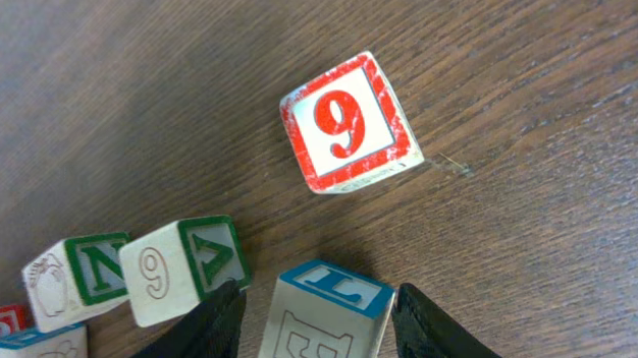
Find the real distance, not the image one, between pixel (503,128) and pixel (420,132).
about 25 mm
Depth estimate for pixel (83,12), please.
about 184 mm
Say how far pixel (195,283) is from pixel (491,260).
about 96 mm
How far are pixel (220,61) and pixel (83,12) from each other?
about 106 mm
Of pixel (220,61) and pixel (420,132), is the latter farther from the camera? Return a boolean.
false
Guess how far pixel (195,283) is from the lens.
about 109 mm
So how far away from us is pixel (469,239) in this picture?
about 106 mm
